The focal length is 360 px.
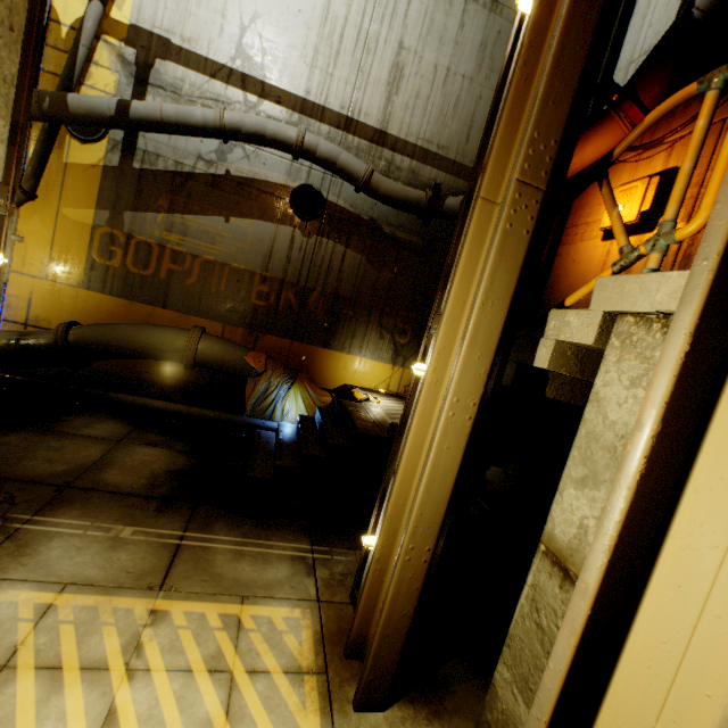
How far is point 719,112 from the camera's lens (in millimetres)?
4004

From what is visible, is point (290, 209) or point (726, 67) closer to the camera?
point (726, 67)

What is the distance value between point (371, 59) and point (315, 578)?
411 inches

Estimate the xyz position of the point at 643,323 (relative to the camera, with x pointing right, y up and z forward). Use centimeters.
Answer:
(172, 25, 224)

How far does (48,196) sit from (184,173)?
9.03 feet

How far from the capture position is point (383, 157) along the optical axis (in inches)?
349

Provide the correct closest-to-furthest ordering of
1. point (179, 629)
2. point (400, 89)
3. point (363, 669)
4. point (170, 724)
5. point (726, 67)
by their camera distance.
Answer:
point (726, 67)
point (170, 724)
point (363, 669)
point (179, 629)
point (400, 89)

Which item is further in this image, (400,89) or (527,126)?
(400,89)

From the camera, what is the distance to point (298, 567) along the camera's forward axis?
4141 mm

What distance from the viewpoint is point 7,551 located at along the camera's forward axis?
10.9 ft

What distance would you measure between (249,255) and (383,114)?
466 cm

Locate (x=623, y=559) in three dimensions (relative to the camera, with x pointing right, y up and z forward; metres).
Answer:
(0.88, -0.66, 1.24)

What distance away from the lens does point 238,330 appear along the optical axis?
8.82m

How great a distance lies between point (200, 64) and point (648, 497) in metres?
10.5

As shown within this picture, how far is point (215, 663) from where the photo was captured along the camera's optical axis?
2.84 metres

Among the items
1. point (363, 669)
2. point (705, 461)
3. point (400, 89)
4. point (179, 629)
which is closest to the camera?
point (705, 461)

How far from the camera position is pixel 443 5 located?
859cm

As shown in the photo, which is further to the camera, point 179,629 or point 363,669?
point 179,629

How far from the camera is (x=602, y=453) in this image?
2.30m

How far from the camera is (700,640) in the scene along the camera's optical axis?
1.07 meters

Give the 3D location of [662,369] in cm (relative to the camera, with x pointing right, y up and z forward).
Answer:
(97, -2, 119)

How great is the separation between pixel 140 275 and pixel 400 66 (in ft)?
25.5

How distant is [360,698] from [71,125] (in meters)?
10.6
